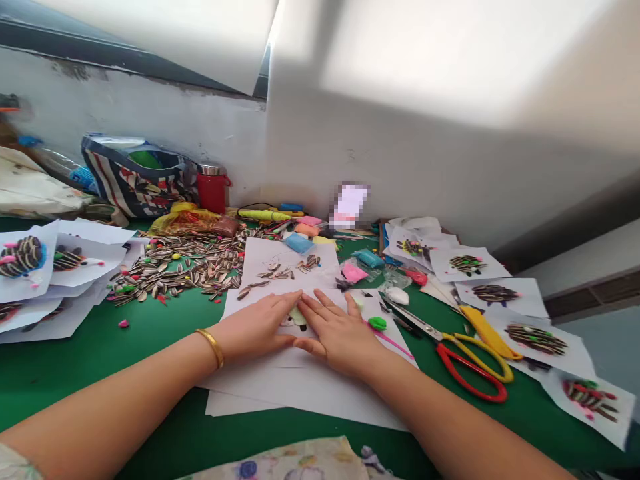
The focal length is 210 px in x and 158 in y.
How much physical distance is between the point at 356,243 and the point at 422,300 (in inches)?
9.19

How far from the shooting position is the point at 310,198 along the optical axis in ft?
2.046

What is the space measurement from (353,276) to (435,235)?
0.323 m

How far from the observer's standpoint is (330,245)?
51.6 centimetres

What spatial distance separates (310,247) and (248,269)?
0.160 m

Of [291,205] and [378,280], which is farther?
[291,205]

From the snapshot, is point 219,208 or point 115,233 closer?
point 115,233

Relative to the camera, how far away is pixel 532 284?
48.6 centimetres

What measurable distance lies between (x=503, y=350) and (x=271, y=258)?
18.72 inches

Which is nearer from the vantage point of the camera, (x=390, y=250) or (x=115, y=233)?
(x=115, y=233)

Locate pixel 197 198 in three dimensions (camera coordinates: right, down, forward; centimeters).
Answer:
(-32.3, -14.5, 53.0)

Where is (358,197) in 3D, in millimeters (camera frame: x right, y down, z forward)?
(98, -150, 586)

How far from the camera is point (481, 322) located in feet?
1.462

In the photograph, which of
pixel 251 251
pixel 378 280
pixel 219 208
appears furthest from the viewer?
pixel 219 208

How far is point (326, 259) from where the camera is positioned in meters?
0.493

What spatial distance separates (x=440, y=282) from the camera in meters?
0.516

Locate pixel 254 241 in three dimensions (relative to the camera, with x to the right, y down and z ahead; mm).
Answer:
(-144, 4, 450)

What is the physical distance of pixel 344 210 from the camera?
61.2 cm

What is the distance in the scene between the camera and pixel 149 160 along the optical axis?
397mm

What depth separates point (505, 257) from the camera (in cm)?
92.6

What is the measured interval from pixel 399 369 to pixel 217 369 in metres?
0.224

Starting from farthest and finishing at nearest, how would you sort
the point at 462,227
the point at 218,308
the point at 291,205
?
the point at 462,227, the point at 291,205, the point at 218,308

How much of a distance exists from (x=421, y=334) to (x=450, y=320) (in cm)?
10.7
